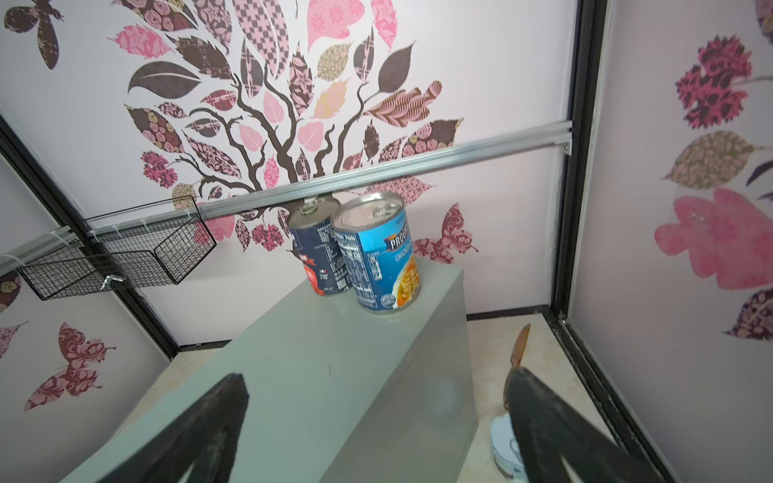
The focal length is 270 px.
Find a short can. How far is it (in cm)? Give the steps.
Position in the image: (368, 222)
Edge pixels: (345, 259), (412, 246)
Apparent span = √((412 - 345)² + (259 - 246)²) = 68 px
Actual span ≈ 7.5 cm
Distance from the camera = focal length × actual span / apparent span = 270 × 7.5 / 68 = 29.8 cm
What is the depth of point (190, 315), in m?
0.869
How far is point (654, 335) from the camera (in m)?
0.431
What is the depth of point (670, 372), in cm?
41.2
